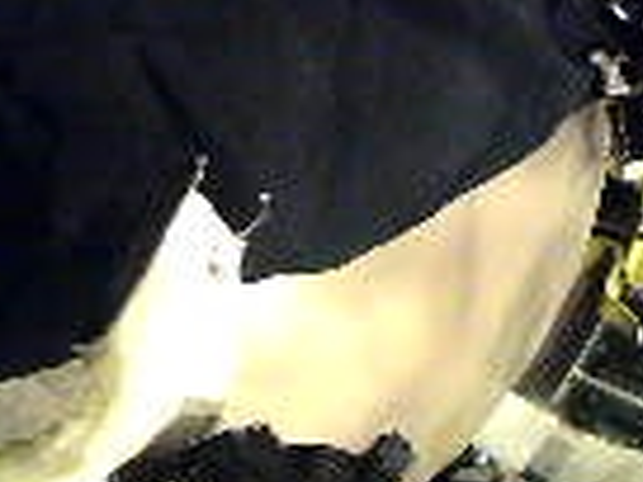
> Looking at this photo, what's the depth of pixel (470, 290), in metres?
About 0.248 metres
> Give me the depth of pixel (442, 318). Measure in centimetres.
About 23.7 centimetres
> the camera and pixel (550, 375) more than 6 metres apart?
Nope
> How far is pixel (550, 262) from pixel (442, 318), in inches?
About 7.1 inches
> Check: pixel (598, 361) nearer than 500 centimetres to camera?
Yep
